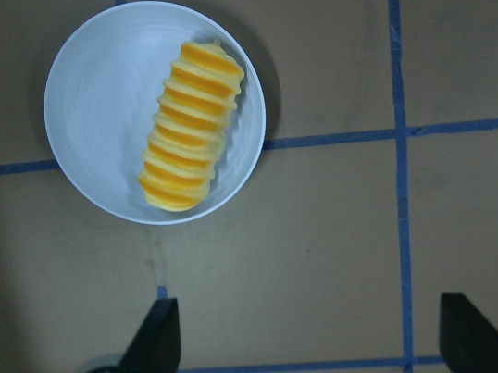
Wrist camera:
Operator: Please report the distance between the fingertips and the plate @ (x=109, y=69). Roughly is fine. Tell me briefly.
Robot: About 320 mm from the plate.
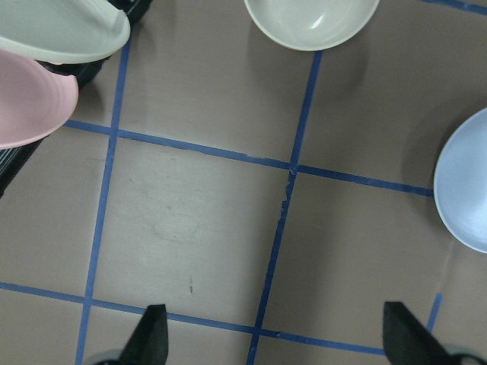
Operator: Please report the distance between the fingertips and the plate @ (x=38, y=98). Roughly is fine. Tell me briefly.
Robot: About 393 mm from the plate @ (x=38, y=98).
